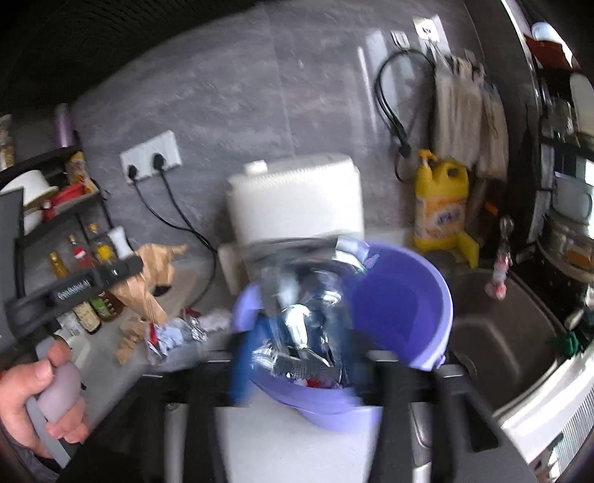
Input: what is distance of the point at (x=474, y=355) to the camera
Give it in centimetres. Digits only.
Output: 37.5
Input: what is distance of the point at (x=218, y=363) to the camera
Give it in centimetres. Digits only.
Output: 7.5
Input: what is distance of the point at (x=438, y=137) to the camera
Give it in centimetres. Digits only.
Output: 37.9
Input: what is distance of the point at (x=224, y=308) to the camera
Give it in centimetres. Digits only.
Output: 46.0
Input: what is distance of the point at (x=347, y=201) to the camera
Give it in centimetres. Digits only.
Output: 28.7
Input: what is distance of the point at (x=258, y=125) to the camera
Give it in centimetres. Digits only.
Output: 42.6
